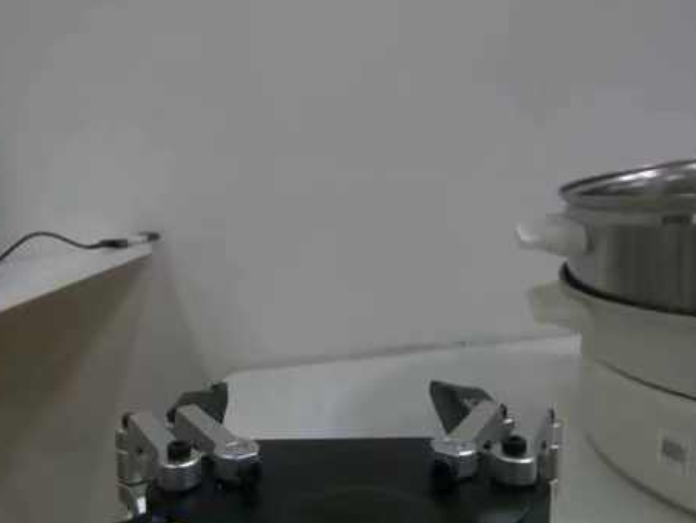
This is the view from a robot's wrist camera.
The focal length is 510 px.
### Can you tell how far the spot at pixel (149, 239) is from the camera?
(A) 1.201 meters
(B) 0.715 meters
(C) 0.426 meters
(B) 0.715 meters

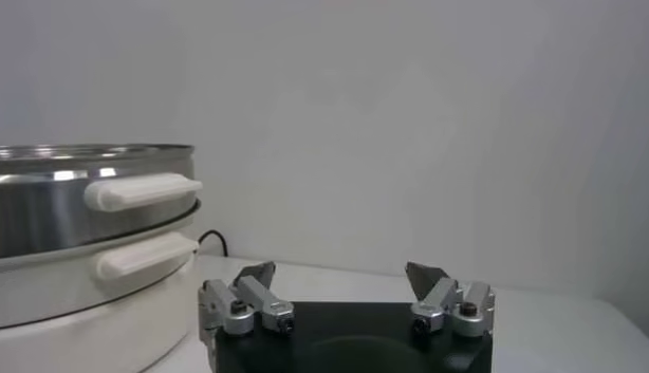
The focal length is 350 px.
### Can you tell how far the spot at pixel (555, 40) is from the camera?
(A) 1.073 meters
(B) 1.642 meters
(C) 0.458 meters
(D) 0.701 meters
(C) 0.458 meters

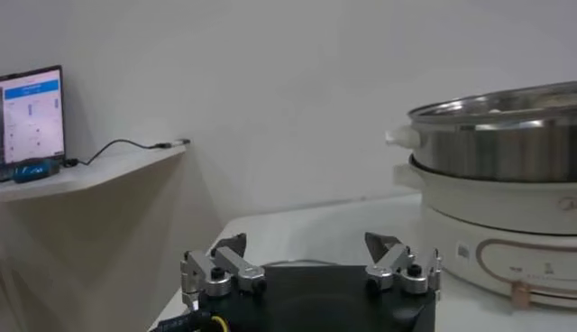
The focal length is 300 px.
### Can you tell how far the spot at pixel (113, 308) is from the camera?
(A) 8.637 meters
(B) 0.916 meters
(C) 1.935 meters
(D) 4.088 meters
(B) 0.916 meters

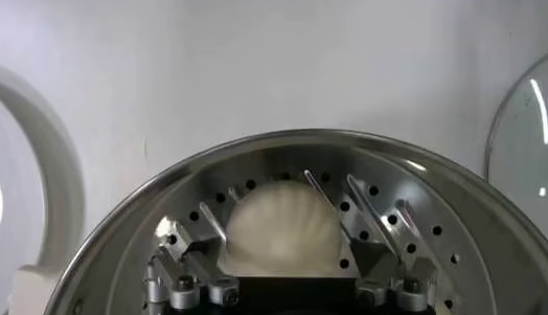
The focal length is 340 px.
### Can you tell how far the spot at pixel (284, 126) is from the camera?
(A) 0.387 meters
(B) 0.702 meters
(A) 0.387 meters

